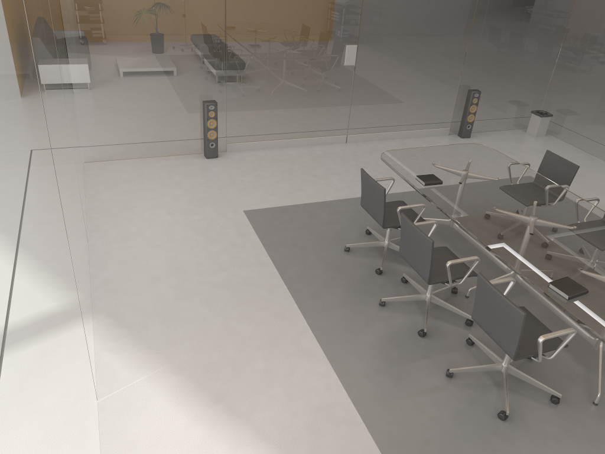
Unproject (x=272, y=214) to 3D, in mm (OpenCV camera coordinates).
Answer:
(-309, -131, 5420)

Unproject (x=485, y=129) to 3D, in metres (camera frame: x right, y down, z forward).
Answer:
(2.84, -1.52, 8.15)

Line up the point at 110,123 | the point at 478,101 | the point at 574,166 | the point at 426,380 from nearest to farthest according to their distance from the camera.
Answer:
the point at 426,380 → the point at 574,166 → the point at 110,123 → the point at 478,101

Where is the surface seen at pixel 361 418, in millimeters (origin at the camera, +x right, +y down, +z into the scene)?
(368, 1189, 3249)

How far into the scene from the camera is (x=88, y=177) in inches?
231

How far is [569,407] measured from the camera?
3.45 metres

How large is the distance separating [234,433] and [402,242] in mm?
1862

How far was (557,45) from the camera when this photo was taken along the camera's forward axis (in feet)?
25.8

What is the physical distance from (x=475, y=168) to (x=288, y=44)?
9.23ft

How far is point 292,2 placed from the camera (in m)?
6.13

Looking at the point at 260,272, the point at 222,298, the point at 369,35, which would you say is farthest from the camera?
the point at 369,35

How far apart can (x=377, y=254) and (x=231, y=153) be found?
271cm

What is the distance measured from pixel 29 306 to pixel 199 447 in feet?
6.66

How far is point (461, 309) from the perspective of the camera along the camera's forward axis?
168 inches

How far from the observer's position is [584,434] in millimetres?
3262

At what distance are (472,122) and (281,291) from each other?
4825 millimetres

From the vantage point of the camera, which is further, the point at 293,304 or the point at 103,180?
the point at 103,180

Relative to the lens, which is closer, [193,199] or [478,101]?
[193,199]

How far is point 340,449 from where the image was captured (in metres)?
3.05

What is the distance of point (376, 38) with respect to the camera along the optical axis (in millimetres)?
6726

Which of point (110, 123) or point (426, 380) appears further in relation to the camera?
point (110, 123)

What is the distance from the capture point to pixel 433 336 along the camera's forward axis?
156 inches

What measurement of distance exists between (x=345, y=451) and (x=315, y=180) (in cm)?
369
